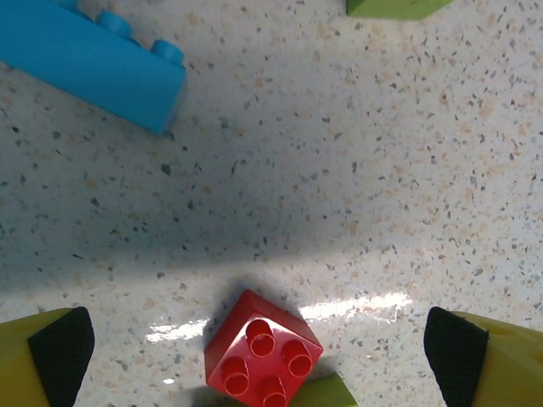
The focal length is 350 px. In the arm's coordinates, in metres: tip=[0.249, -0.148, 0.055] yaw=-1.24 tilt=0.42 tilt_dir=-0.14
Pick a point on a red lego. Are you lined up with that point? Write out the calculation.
Red lego: pixel (263, 352)
Spot straight below the gripper: (236, 275)
Error right in the picture ≈ 0.007 m
Error up in the picture ≈ -0.023 m
Picture right, in the arm's axes = (cos(yaw), sin(yaw)) = (cos(-1.24), sin(-1.24)) = (0.325, -0.946)
Picture up, in the arm's axes = (-sin(yaw), cos(yaw)) = (0.946, 0.325)
Move = error right × picture right + error up × picture up = 0.007 × (0.325, -0.946) + (-0.023) × (0.946, 0.325) = (-0.019, -0.014) m
New position = tip + move = (0.249, -0.148) + (-0.019, -0.014) = (0.230, -0.162) m
Distance to move = √((-0.019)² + (-0.014)²) = 0.024 m
Lined up (within 0.02 m)? 0.024 ≥ 0.02, so no
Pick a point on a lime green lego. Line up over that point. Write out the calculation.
Lime green lego: pixel (403, 1)
Spot straight below the gripper: (236, 275)
Error right in the picture ≈ 0.055 m
Error up in the picture ≈ 0.098 m
Picture right, in the arm's axes = (cos(yaw), sin(yaw)) = (cos(-1.24), sin(-1.24)) = (0.325, -0.946)
Picture up, in the arm's axes = (-sin(yaw), cos(yaw)) = (0.946, 0.325)
Move = error right × picture right + error up × picture up = 0.055 × (0.325, -0.946) + 0.098 × (0.946, 0.325) = (0.111, -0.020) m
New position = tip + move = (0.249, -0.148) + (0.111, -0.020) = (0.360, -0.168) m
Distance to move = √(0.111² + (-0.020)²) = 0.113 m
Lined up to begin with (within 0.02 m)? 0.113 ≥ 0.02, so no
